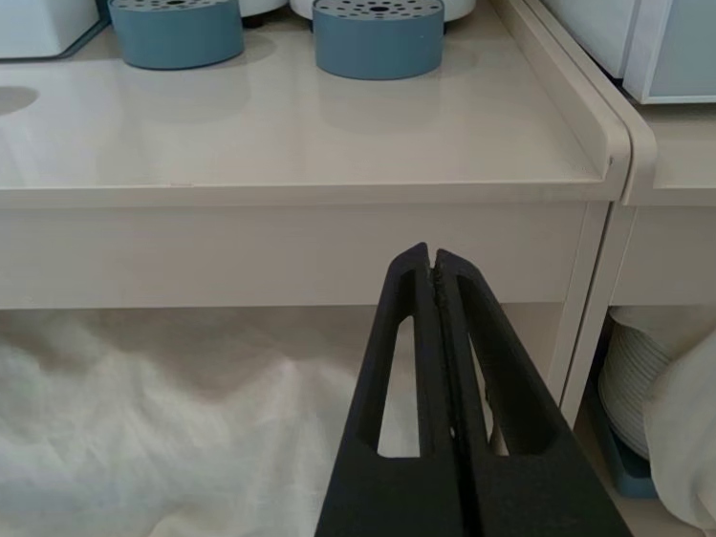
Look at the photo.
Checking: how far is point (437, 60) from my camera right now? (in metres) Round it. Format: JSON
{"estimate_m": 0.57}
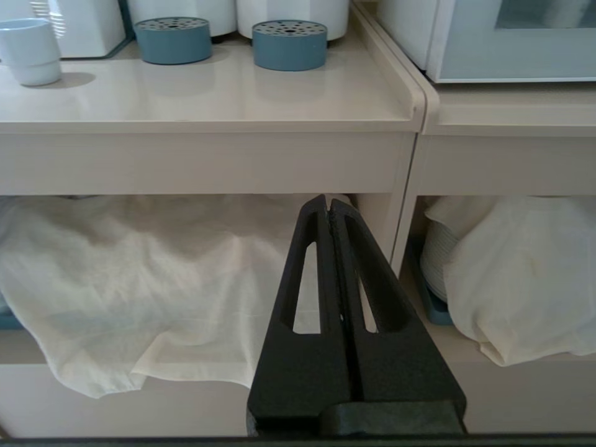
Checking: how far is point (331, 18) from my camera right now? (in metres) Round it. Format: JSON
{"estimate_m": 0.70}
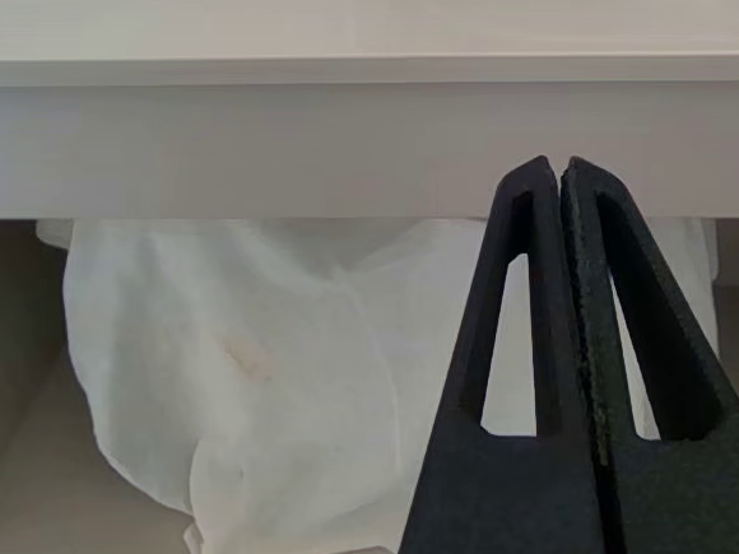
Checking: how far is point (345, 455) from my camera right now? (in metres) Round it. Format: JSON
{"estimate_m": 0.70}
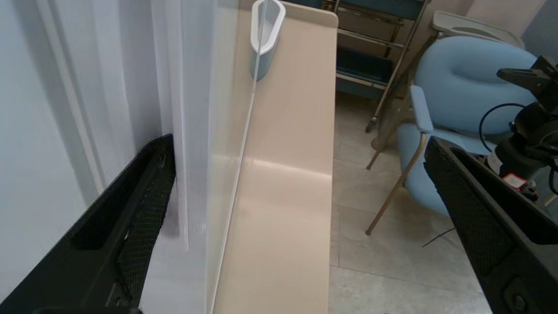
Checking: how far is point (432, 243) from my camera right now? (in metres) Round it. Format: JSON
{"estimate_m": 1.56}
